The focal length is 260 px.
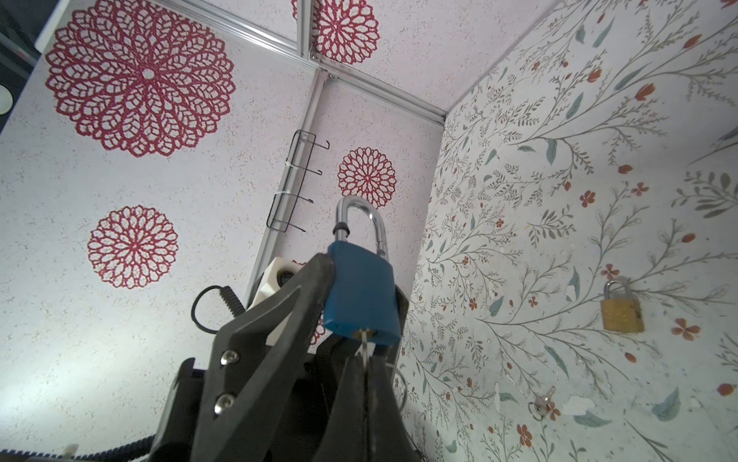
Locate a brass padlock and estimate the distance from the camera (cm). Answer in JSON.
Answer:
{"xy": [621, 314], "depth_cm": 21.9}

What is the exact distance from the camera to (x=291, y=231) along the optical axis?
65.8 centimetres

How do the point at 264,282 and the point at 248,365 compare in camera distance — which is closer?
the point at 248,365

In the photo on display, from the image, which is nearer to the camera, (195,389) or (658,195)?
(195,389)

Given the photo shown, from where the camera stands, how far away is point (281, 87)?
27.35 inches

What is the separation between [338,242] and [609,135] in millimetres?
333

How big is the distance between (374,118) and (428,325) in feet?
1.793

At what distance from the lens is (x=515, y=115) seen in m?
0.438

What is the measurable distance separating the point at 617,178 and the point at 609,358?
16.2 centimetres

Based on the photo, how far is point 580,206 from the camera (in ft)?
0.943

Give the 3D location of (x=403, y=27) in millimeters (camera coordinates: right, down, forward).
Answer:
(81, -408, 572)

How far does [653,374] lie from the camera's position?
0.198m

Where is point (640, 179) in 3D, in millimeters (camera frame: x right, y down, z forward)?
(256, -39, 240)

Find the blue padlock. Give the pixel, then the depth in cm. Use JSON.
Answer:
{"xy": [359, 295], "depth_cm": 10.7}

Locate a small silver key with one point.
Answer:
[365,345]

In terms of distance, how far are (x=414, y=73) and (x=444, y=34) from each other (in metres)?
0.131

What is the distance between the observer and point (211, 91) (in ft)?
2.132

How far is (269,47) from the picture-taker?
68.8cm

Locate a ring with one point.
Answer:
[537,410]

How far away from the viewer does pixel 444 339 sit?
461 mm

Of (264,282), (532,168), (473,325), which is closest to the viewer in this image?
(264,282)
